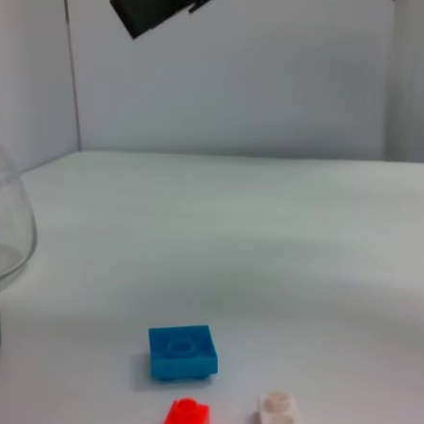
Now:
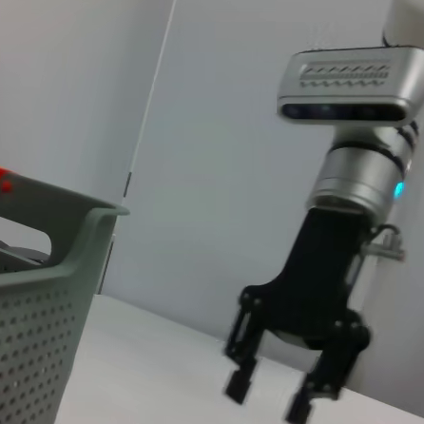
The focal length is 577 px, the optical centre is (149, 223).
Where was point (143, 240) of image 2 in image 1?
[107, 71]
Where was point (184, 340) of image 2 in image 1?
[186, 167]
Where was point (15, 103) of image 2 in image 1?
out of view
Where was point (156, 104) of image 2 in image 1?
out of view
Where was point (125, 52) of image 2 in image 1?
out of view
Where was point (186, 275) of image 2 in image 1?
[169, 95]
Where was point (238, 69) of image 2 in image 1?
out of view
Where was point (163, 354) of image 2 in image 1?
[162, 187]
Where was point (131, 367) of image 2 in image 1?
[123, 211]
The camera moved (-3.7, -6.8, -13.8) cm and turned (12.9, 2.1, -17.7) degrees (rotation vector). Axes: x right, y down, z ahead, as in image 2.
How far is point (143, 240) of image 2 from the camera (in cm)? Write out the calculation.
Same point in image 1: (107, 71)
Lens distortion: small
Corrected for the turn = (107, 71) rotated by (-12.9, -2.1, 17.7) degrees = (115, 194)
Parallax in y = 194 − 240 = -46 px
Pixels from centre = 194 − 223 = -29 px
Depth = (focal length × move down − pixels from centre × move ahead) / parallax = (577 × (-6.8) − (-29) × (-13.8)) / (-46) = (-3923.6 − 400.2) / (-46) = -4323.8 / (-46) = 94.0 cm
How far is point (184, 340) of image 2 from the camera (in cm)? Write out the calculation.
Same point in image 1: (186, 167)
Lens distortion: small
Corrected for the turn = (186, 167) rotated by (-12.9, -2.1, 17.7) degrees = (160, 306)
Parallax in y = 306 − 340 = -34 px
Pixels from centre = 306 − 223 = 83 px
Depth = (focal length × move down − pixels from centre × move ahead) / parallax = (577 × (-6.8) − 83 × (-13.8)) / (-34) = (-3923.6 − (-1145.4)) / (-34) = -2778.2 / (-34) = 81.7 cm
